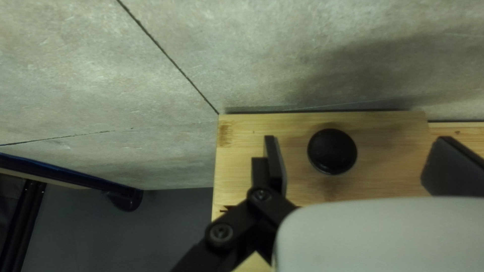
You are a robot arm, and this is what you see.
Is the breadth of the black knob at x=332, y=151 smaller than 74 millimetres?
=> Yes.
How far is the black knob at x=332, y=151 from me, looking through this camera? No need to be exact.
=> 19 centimetres.
